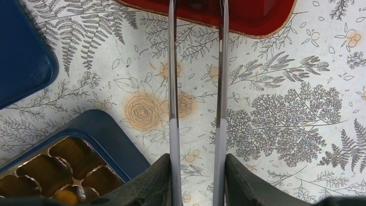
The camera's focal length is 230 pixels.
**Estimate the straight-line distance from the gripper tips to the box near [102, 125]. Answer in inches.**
approx. 5.0 in

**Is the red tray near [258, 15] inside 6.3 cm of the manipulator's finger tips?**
no

